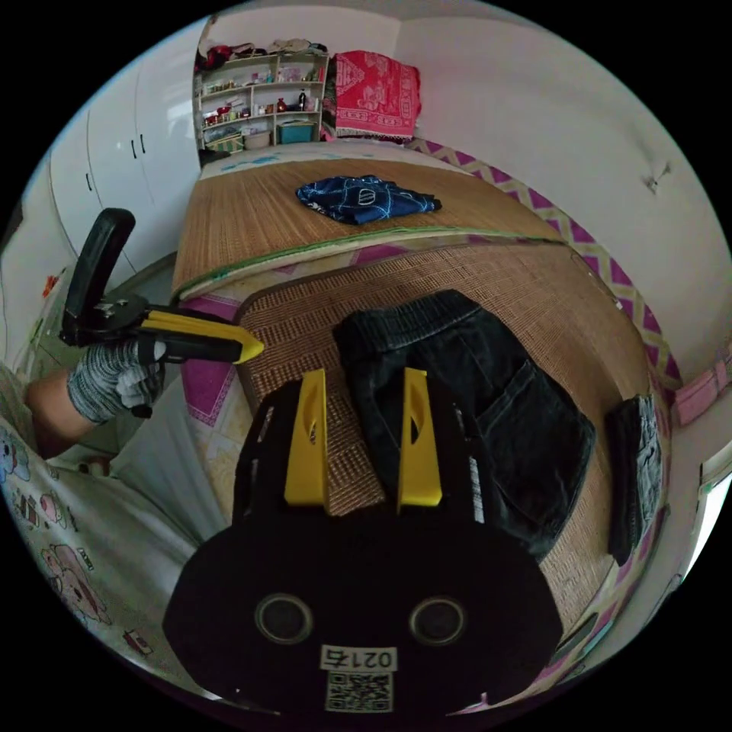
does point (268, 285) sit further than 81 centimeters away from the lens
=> No
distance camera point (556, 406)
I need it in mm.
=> Around 328 millimeters.
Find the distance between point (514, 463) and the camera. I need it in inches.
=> The camera is 10.7 inches from point (514, 463).
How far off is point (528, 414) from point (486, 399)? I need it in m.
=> That's roughly 0.104 meters.
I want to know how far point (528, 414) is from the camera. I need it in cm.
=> Looks like 31.2 centimeters.
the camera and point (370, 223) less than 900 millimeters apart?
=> Yes
